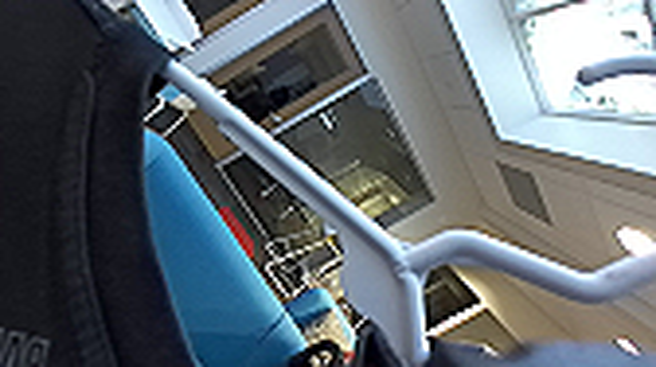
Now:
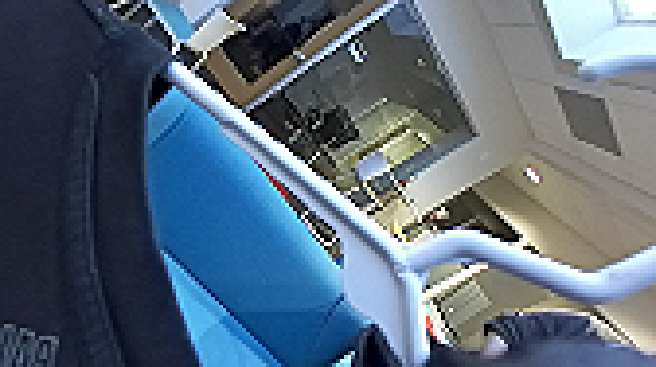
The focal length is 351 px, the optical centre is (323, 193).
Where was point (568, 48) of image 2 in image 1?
[504, 131]
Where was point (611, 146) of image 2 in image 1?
[543, 217]
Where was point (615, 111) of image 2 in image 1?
[542, 185]
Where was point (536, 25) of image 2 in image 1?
[478, 111]
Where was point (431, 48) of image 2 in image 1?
[392, 120]
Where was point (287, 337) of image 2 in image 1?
[223, 358]
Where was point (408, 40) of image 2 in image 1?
[372, 110]
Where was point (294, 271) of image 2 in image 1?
[236, 298]
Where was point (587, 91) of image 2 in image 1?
[517, 166]
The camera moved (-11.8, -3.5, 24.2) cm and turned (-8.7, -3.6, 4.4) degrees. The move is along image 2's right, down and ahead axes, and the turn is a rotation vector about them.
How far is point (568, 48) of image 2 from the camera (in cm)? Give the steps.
Match in image 1: (504, 131)
Lens distortion: small
Corrected for the turn = (504, 131) rotated by (8.7, 3.6, -4.4) degrees = (534, 55)
Parallax in x = 534 − 568 = -34 px
Pixels from centre = 534 − 323 = 211 px
Depth = (focal length × move right − pixels from centre × move ahead) / parallax = (351 × (-11.8) − 211 × 24.2) / (-34) = (-4141.8 − 5106.2) / (-34) = -9248 / (-34) = 272.0 cm
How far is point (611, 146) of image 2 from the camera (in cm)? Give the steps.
Match in image 1: (543, 217)
Lens distortion: small
Corrected for the turn = (543, 217) rotated by (8.7, 3.6, -4.4) degrees = (575, 145)
Parallax in x = 575 − 611 = -36 px
Pixels from centre = 575 − 323 = 252 px
Depth = (focal length × move right − pixels from centre × move ahead) / parallax = (351 × (-11.8) − 252 × 24.2) / (-36) = (-4141.8 − 6098.4) / (-36) = -10240.2 / (-36) = 284.5 cm
